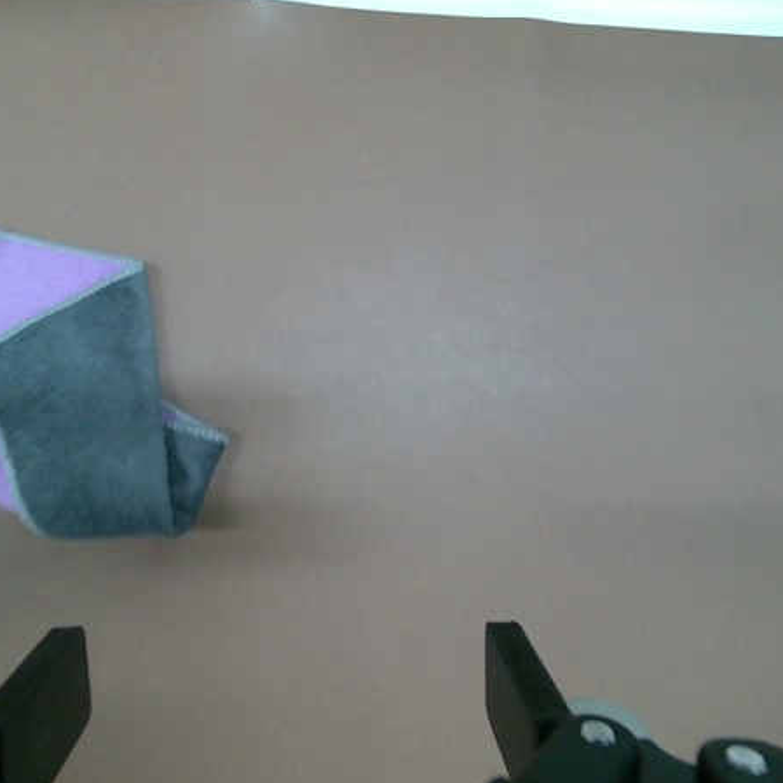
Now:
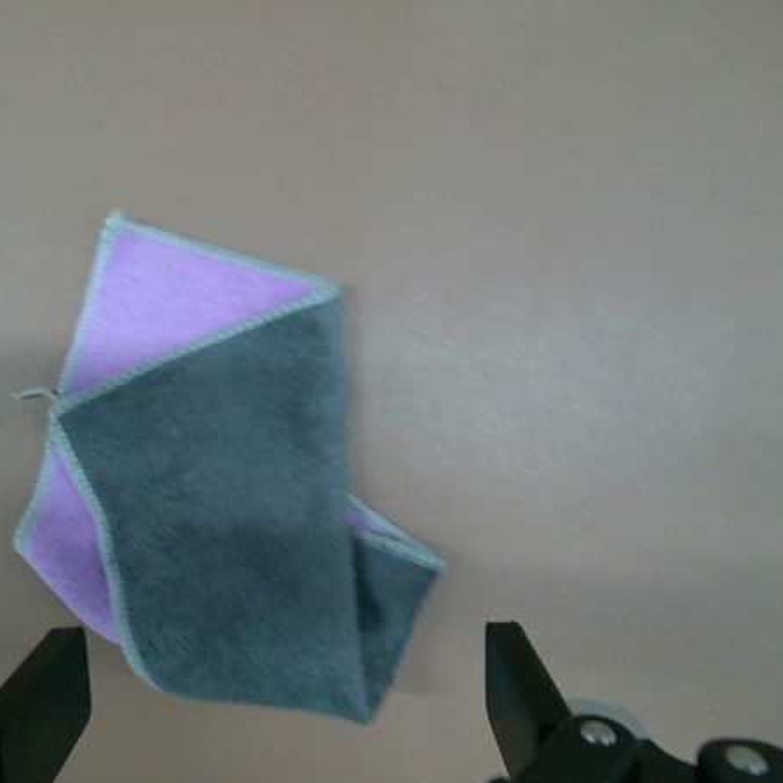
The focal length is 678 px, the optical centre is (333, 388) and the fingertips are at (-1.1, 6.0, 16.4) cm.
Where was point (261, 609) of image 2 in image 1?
[102, 473]
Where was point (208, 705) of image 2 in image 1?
[78, 544]
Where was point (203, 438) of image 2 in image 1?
[60, 370]
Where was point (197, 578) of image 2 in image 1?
[61, 459]
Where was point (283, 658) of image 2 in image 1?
[117, 501]
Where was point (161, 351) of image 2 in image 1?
[28, 316]
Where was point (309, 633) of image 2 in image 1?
[134, 483]
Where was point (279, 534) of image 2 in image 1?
[113, 426]
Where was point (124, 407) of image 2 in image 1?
[6, 355]
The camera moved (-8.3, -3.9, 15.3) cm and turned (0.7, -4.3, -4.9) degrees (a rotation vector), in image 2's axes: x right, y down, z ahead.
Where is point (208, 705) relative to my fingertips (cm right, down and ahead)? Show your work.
Same point in image 1: (78, 544)
Lens distortion: small
Corrected for the turn = (78, 544) rotated by (-0.7, 4.3, 4.9) degrees = (122, 529)
Disparity in y = 529 - 705 = -176 px
Pixels from centre = 529 - 388 = 141 px
Depth = (focal length × move down - pixels from centre × move ahead) / disparity = (678 × (-3.9) - 141 × 15.3) / (-176) = (-2644.2 - 2157.3) / (-176) = -4801.5 / (-176) = 27.3 cm
Right of the camera ≈ -5.1 cm
Down from the camera ≈ 12.9 cm
From the fingertips = (right, down, depth) - fingertips = (-5.1, 12.9, 27.3) - (-1.1, 6.0, 16.4) = (-4.0, 6.9, 10.9) cm
Would closing now pinch that exact spot? no
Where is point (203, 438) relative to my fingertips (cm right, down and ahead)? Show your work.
Same point in image 1: (60, 370)
Lens distortion: small
Corrected for the turn = (60, 370) rotated by (-0.7, 4.3, 4.9) degrees = (120, 358)
Disparity in x = 120 - 203 = -83 px
Pixels from centre = 120 - 333 = -213 px
Depth = (focal length × move right - pixels from centre × move ahead) / disparity = (678 × (-8.3) - (-213) × 15.3) / (-83) = (-5627.4 - (-3258.9)) / (-83) = -2368.5 / (-83) = 28.5 cm
Right of the camera = (x - centre x) × depth / focal length = (203 - 333) × 28.5 / 678 = -5.5 cm
Down from the camera = (y - centre y) × depth / focal length = (438 - 388) × 28.5 / 678 = 2.1 cm
From the fingertips = (right, down, depth) - fingertips = (-5.5, 2.1, 28.5) - (-1.1, 6.0, 16.4) = (-4.4, -3.9, 12.1) cm
Would closing now pinch that exact spot? no
